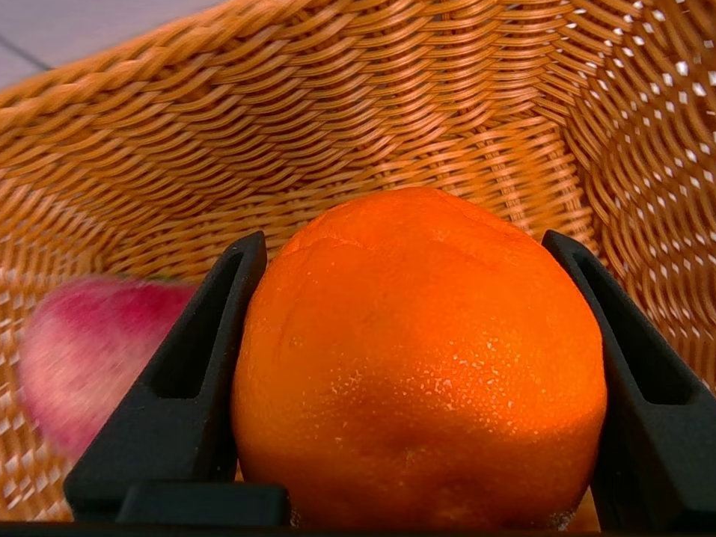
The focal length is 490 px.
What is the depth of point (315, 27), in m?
0.17
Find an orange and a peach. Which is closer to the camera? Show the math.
Orange: at (418, 357), depth ≈ 7.2 cm
Peach: at (89, 350), depth ≈ 17.8 cm
Compare the depths: 7.2 < 17.8
Answer: orange
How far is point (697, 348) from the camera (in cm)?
16.9
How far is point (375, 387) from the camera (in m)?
0.07
